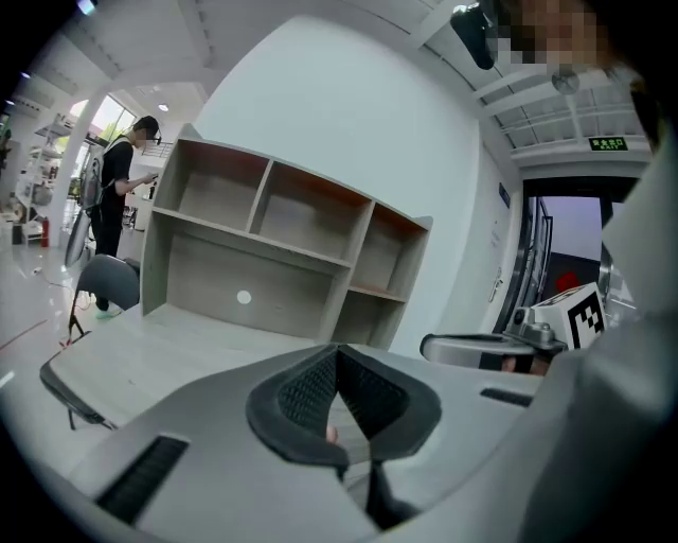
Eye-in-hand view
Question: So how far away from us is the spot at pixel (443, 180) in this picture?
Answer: 701 mm from the camera.

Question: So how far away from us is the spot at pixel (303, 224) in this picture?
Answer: 536 mm from the camera.

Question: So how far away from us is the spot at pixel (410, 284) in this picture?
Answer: 571 mm from the camera.

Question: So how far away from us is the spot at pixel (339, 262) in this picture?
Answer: 461 mm from the camera.

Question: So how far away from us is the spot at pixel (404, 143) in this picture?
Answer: 594 mm from the camera.

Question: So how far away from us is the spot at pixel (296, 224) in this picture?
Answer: 528 mm from the camera.

